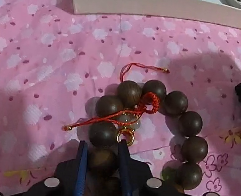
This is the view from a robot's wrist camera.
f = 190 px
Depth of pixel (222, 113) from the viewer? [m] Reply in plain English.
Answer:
Relative to the camera, pixel (222, 113) sits at a depth of 0.155 metres.
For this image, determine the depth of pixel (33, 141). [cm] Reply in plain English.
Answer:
The z-distance from the camera to pixel (33, 141) is 12.4 centimetres.
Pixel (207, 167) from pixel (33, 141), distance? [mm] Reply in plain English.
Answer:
The distance separating pixel (207, 167) and pixel (33, 141) is roughly 130 millimetres.
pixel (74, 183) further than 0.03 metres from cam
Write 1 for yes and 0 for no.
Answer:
1
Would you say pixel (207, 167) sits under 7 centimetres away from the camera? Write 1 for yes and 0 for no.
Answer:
0
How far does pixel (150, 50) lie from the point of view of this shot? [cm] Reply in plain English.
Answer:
From where the picture was taken, pixel (150, 50) is about 18.2 centimetres away.
